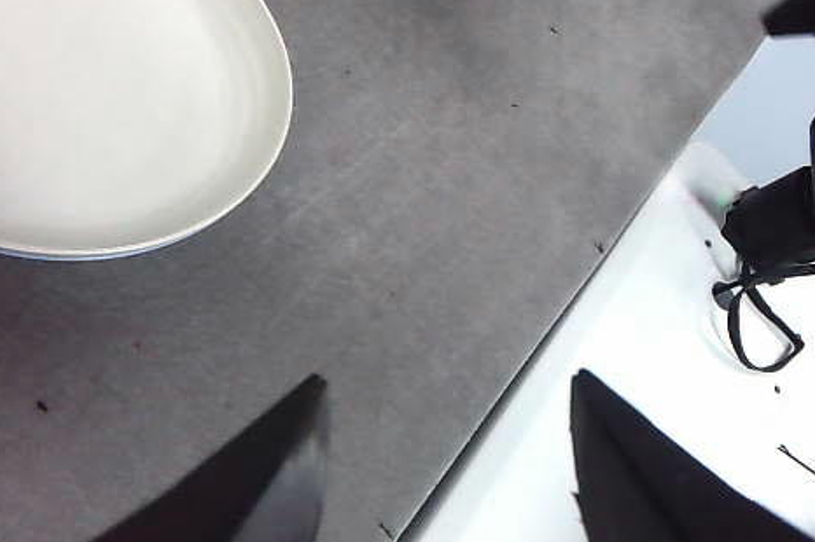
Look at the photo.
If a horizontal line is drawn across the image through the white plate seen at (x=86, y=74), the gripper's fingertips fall below it.
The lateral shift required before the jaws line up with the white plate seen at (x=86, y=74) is 16.8 centimeters to the left.
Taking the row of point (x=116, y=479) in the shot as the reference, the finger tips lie above it.
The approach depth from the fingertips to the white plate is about 25.8 centimeters.
